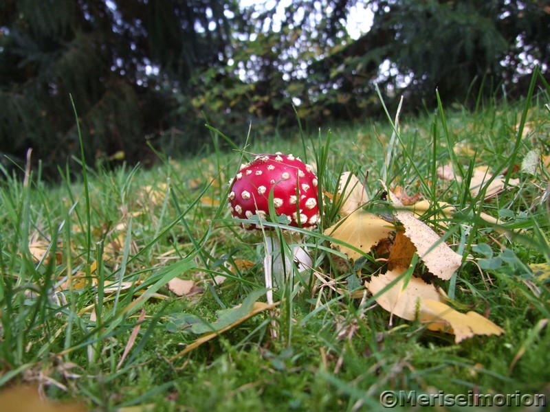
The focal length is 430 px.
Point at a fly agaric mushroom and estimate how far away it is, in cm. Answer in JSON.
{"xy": [285, 203], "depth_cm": 24.4}
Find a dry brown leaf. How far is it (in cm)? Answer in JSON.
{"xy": [427, 306], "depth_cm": 18.5}
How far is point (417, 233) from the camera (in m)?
0.211
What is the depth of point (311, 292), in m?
0.227
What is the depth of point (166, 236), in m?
0.359
